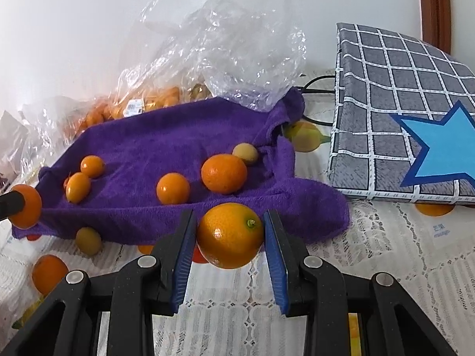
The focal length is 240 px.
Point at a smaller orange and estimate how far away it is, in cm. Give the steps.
Position in the image: (230, 234)
Opposite edges: (202, 217), (257, 253)
Size in the image = √((257 - 202)² + (253 - 217)²) = 66 px
True size ≈ 3.1 cm
Depth = focal length · true size / size in the image = 240 · 3.1 / 66 = 11.3 cm
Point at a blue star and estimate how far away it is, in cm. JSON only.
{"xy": [429, 131], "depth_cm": 18.8}
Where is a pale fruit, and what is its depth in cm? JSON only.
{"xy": [88, 240], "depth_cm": 18.9}
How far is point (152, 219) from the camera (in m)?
0.179
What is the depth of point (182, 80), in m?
0.438
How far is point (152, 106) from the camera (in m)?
0.420
